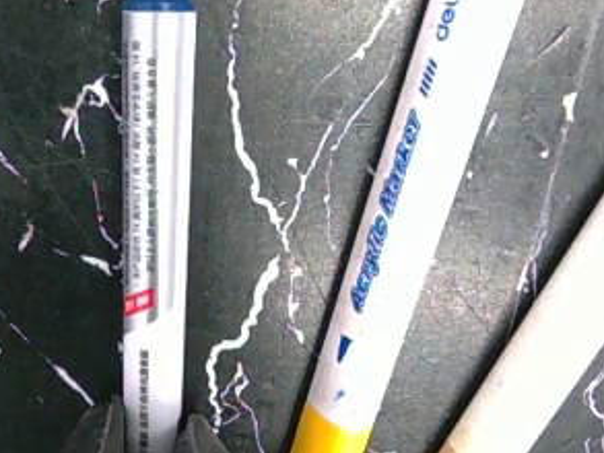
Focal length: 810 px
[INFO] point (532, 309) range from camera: 14.5 centimeters
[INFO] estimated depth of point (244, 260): 13.9 centimeters
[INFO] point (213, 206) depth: 13.6 centimeters
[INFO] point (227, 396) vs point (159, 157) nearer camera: point (159, 157)
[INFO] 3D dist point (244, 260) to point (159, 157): 2.7 centimeters
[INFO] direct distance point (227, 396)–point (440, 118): 5.9 centimeters
